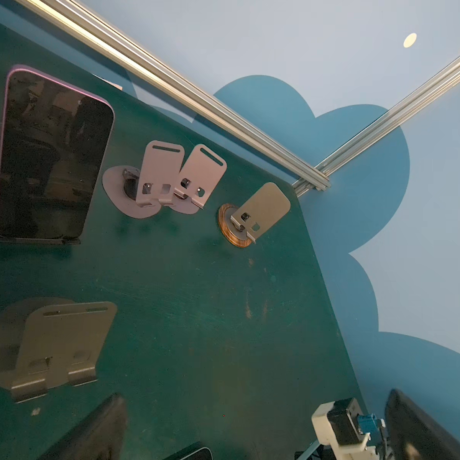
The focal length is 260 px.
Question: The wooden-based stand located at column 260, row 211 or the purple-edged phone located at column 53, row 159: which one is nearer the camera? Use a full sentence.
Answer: Weighing the wooden-based stand located at column 260, row 211 against the purple-edged phone located at column 53, row 159 for camera distance, the nearer is the purple-edged phone.

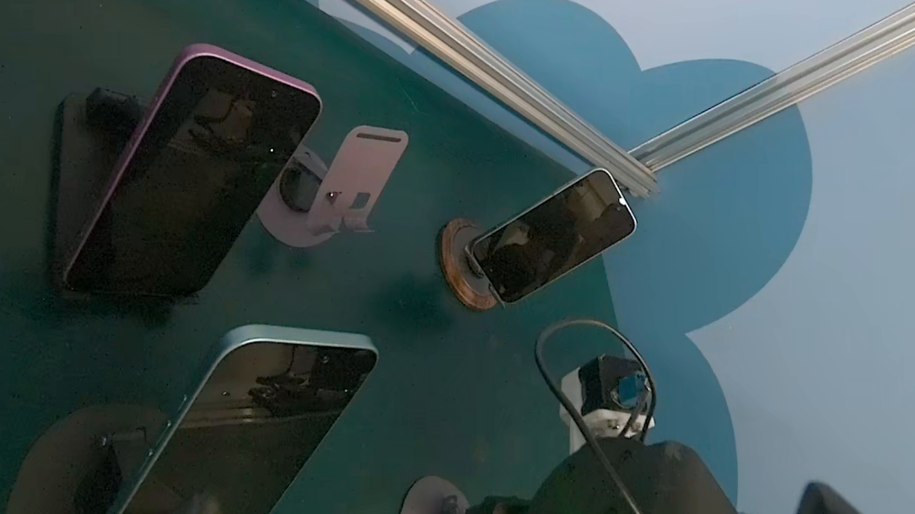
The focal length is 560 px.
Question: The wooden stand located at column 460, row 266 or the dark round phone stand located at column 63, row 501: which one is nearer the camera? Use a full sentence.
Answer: Weighing the wooden stand located at column 460, row 266 against the dark round phone stand located at column 63, row 501 for camera distance, the nearer is the dark round phone stand.

